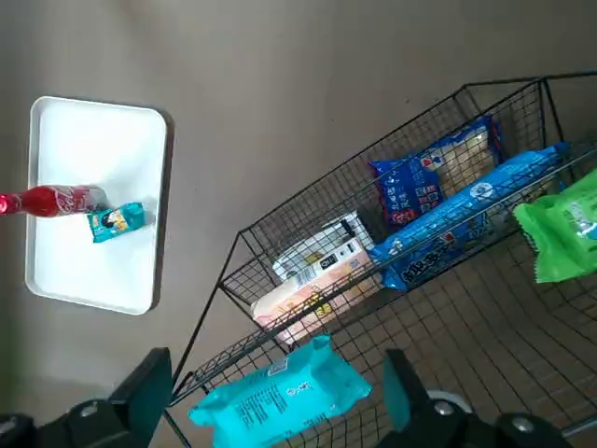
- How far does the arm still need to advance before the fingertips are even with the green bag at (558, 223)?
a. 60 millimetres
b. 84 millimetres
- a
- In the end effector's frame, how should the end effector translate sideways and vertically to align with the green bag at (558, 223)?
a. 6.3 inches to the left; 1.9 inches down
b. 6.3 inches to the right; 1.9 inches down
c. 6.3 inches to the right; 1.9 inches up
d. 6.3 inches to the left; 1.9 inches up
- c
